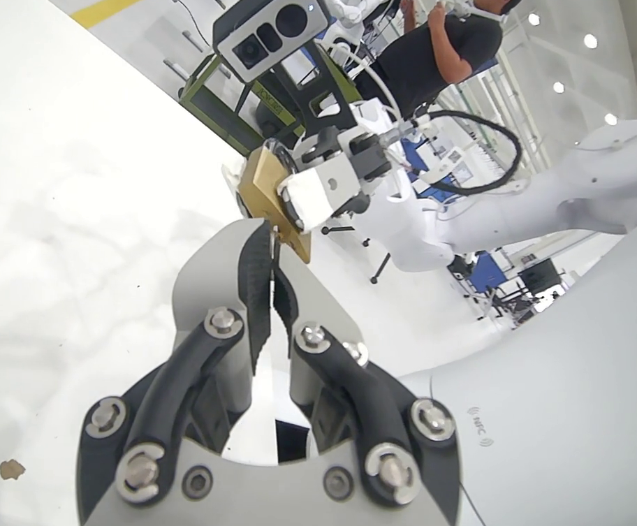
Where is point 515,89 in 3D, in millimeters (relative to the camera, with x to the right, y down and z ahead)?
(2938, -2580, 5093)

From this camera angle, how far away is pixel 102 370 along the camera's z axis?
0.253 meters

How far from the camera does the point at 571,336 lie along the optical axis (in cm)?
34.7

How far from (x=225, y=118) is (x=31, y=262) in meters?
1.723

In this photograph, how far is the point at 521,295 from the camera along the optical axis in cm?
489.9

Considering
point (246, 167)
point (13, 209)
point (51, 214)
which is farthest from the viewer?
point (51, 214)

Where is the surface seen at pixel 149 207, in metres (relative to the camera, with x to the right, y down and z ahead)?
(-0.206, -0.068, 0.385)

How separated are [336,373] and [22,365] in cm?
25.1

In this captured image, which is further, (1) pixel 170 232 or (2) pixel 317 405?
(1) pixel 170 232

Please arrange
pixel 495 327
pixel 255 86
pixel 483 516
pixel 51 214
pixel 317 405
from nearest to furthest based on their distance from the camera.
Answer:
pixel 317 405 < pixel 51 214 < pixel 483 516 < pixel 255 86 < pixel 495 327

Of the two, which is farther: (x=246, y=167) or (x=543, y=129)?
(x=543, y=129)

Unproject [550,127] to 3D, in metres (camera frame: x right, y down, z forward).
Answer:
(3.498, -2.043, 5.220)

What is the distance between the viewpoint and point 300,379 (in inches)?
3.53

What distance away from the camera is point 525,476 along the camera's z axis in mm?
326

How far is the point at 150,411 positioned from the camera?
66mm

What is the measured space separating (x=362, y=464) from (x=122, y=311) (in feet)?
0.972

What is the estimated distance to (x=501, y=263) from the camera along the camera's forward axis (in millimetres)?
5251

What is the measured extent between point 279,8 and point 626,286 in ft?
1.231

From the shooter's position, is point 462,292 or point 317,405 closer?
point 317,405

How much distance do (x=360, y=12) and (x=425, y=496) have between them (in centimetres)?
264.7

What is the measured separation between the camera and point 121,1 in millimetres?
1899

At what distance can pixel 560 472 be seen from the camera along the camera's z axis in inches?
12.31

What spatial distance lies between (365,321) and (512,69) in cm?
489.5
